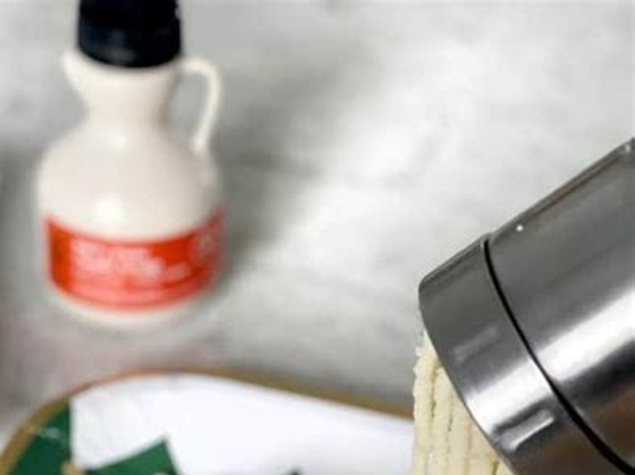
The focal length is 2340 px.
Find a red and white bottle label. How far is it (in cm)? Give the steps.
Pixel: (132, 266)
Endpoints: (49, 269), (218, 264)
Apparent size = √((218 − 49)² + (269 − 264)²) = 169 px
Actual size ≈ 6.4 cm
Depth = focal length × actual size ÷ apparent size = 2340 × 6.4 ÷ 169 = 88.6 cm
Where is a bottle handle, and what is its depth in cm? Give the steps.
Pixel: (210, 100)
Endpoints: (200, 57), (207, 150)
Apparent size = √((207 − 200)² + (150 − 57)²) = 93 px
Actual size ≈ 3.6 cm
Depth = focal length × actual size ÷ apparent size = 2340 × 3.6 ÷ 93 = 90.6 cm
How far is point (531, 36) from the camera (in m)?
1.13
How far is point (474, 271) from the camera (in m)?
0.67
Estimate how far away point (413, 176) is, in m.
1.02
